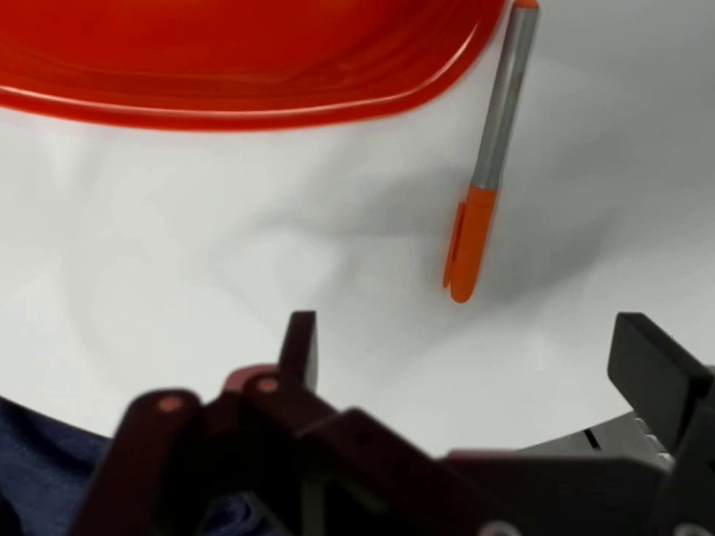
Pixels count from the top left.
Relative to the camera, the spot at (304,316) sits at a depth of 0.15 m.
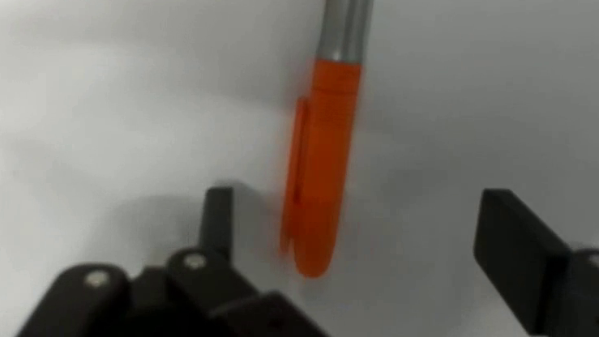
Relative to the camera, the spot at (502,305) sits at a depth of 0.20 m.
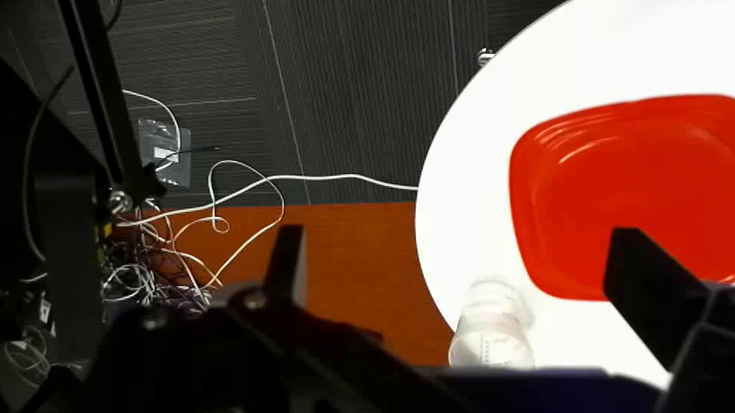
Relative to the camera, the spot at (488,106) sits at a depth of 0.58 m.
